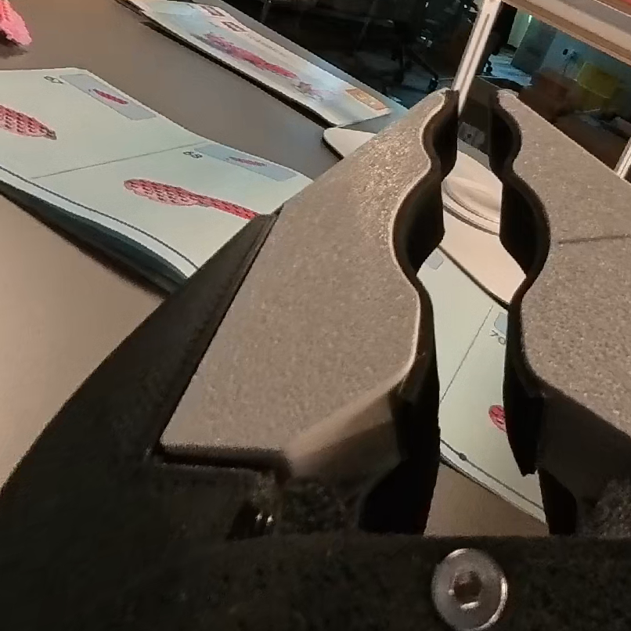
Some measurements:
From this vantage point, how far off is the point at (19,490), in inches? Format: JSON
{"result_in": 3}
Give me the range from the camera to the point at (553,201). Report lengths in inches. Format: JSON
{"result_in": 4}
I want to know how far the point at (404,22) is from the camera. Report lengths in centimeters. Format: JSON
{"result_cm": 436}
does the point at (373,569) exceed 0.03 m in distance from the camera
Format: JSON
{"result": true}
